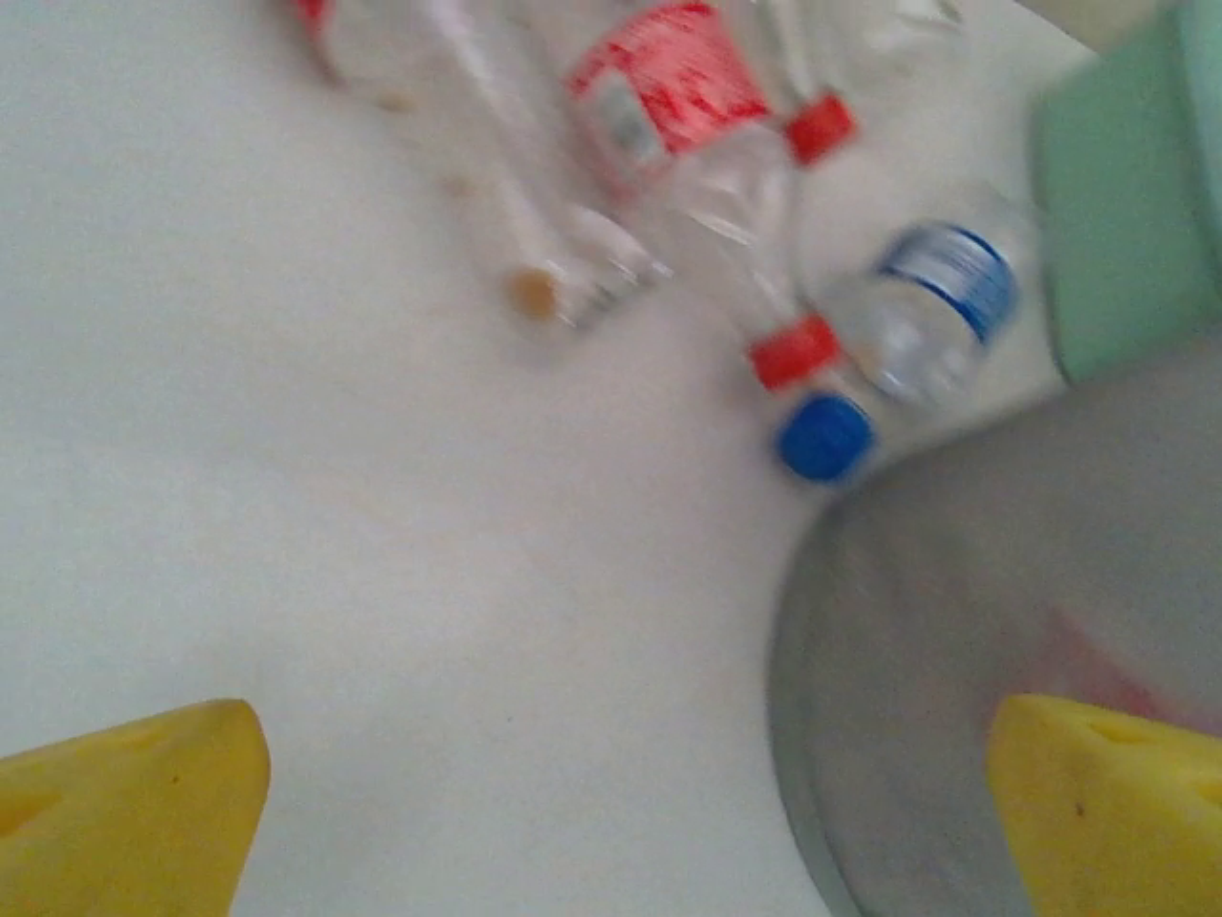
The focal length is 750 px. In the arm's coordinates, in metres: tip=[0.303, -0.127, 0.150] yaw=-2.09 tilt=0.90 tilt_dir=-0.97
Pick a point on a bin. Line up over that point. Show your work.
Bin: pixel (955, 650)
Spot straight below the gripper: (396, 728)
Error right in the image ~ 0.137 m
Error up in the image ~ 0.018 m
Image right, in the arm's axes = (cos(yaw), sin(yaw)) = (cos(-2.09), sin(-2.09)) = (-0.496, -0.868)
Image up, in the arm's axes = (-sin(yaw), cos(yaw)) = (0.868, -0.496)
Move = error right * image right + error up * image up = 0.137 * (-0.496, -0.868) + 0.018 * (0.868, -0.496) = (-0.052, -0.128) m
Target = tip + move = (0.303, -0.127) + (-0.052, -0.128) = (0.251, -0.255) m
Length of the move = sqrt((-0.052)**2 + (-0.128)**2) = 0.138 m
Already lined up (within 0.02 m)? 0.138 >= 0.02, so no
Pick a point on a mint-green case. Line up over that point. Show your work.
Mint-green case: pixel (1137, 191)
Spot straight below the gripper: (396, 728)
Error right in the image ~ 0.331 m
Error up in the image ~ 0.248 m
Image right, in the arm's axes = (cos(yaw), sin(yaw)) = (cos(-2.09), sin(-2.09)) = (-0.496, -0.868)
Image up, in the arm's axes = (-sin(yaw), cos(yaw)) = (0.868, -0.496)
Move = error right * image right + error up * image up = 0.331 * (-0.496, -0.868) + 0.248 * (0.868, -0.496) = (0.051, -0.410) m
Target = tip + move = (0.303, -0.127) + (0.051, -0.410) = (0.354, -0.537) m
Length of the move = sqrt(0.051**2 + (-0.410)**2) = 0.413 m
Already lined up (within 0.02 m)? 0.413 >= 0.02, so no
